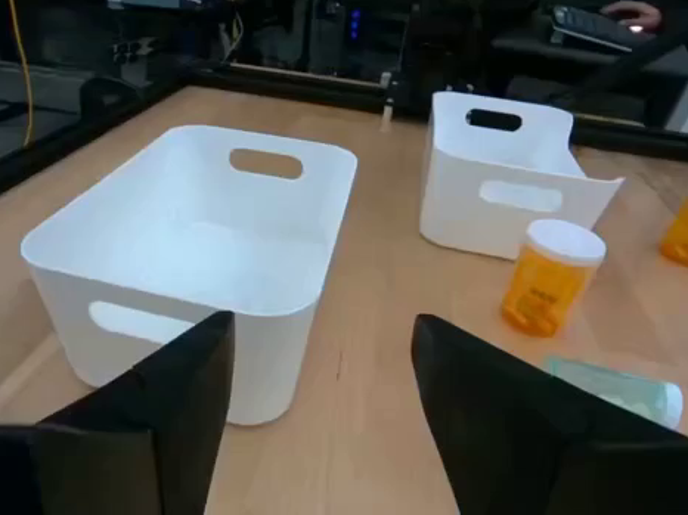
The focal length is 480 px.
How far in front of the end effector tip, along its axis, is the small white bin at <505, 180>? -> The small white bin at <505, 180> is 10.0in ahead.
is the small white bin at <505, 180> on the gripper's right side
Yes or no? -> yes
